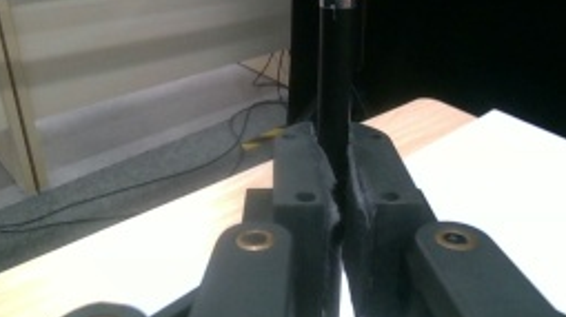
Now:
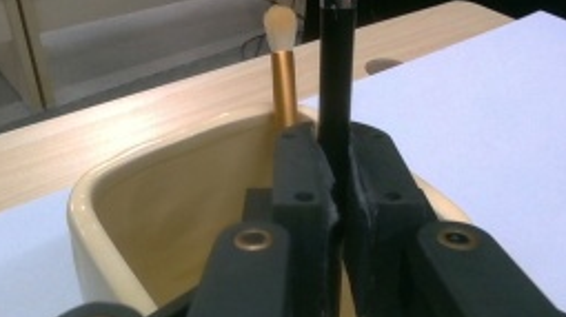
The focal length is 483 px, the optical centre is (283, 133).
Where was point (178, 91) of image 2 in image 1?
[169, 214]
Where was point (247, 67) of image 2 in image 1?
[232, 183]
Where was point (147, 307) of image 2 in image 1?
on the gripper
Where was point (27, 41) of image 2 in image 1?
[23, 128]
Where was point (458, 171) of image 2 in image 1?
hidden
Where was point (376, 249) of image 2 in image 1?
on the gripper
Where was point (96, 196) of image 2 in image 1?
out of view
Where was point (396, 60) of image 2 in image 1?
hidden
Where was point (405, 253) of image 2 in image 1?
on the gripper
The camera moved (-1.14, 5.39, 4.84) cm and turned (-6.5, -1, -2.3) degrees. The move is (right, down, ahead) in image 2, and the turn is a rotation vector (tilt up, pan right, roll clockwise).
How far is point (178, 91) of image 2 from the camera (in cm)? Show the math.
Match in image 1: (169, 214)
Lens distortion: small
With the camera's turn undone = (169, 214) rotated by (6.5, 1, 2.3) degrees = (177, 154)
Disparity in y = 154 - 91 = 63 px
Pixels from centre = 154 - 133 = 21 px
Depth = (focal length · move down - pixels from centre · move ahead) / disparity = (483 · 5.39 - 21 · 4.84) / 63 = (2603.37 - 101.64) / 63 = 2501.73 / 63 = 39.7 cm
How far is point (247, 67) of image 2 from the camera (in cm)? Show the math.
Match in image 1: (232, 183)
Lens distortion: small
With the camera's turn undone = (232, 183) rotated by (6.5, 1, 2.3) degrees = (240, 126)
Disparity in y = 126 - 67 = 59 px
Pixels from centre = 126 - 133 = -7 px
Depth = (focal length · move down - pixels from centre · move ahead) / disparity = (483 · 5.39 - (-7) · 4.84) / 59 = (2603.37 - (-33.88)) / 59 = 2637.25 / 59 = 44.7 cm
